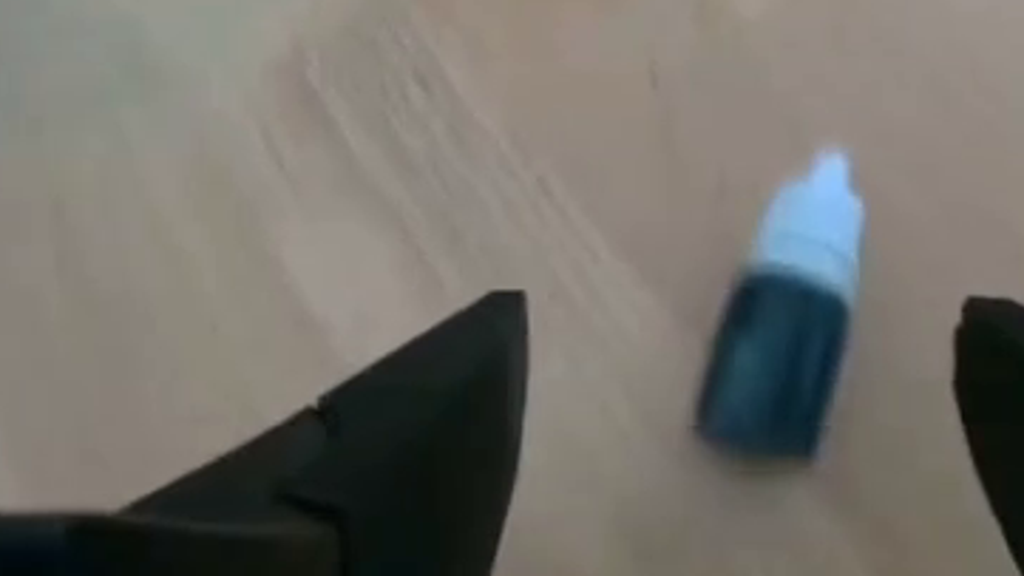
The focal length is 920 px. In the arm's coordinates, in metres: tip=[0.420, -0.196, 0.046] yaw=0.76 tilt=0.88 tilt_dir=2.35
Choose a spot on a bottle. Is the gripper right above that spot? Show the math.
Bottle: at (778, 344)
Spot straight below the gripper: (727, 399)
Gap right in the image: about 0.008 m
Gap up in the image: about 0.008 m
Image right, in the arm's axes = (cos(yaw), sin(yaw)) = (cos(0.76), sin(0.76)) = (0.725, 0.689)
Image up, in the arm's axes = (-sin(yaw), cos(yaw)) = (-0.689, 0.725)
Move = gap right * image right + gap up * image up = 0.008 * (0.725, 0.689) + 0.008 * (-0.689, 0.725) = (0.000, 0.011) m
Goal = tip + move = (0.420, -0.196) + (0.000, 0.011) = (0.420, -0.185) m
Distance to move = sqrt(0.000^2 + 0.011^2) = 0.011 m
Lined up (within 0.02 m)? 0.011 < 0.02, so yes
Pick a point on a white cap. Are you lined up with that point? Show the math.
White cap: at (809, 231)
Spot straight below the gripper: (727, 399)
Gap right in the image: about 0.014 m
Gap up in the image: about 0.027 m
Image right, in the arm's axes = (cos(yaw), sin(yaw)) = (cos(0.76), sin(0.76)) = (0.725, 0.689)
Image up, in the arm's axes = (-sin(yaw), cos(yaw)) = (-0.689, 0.725)
Move = gap right * image right + gap up * image up = 0.014 * (0.725, 0.689) + 0.027 * (-0.689, 0.725) = (-0.008, 0.029) m
Goal = tip + move = (0.420, -0.196) + (-0.008, 0.029) = (0.412, -0.167) m
Distance to move = sqrt((-0.008)^2 + 0.029^2) = 0.030 m
Lined up (within 0.02 m)? 0.030 >= 0.02, so no
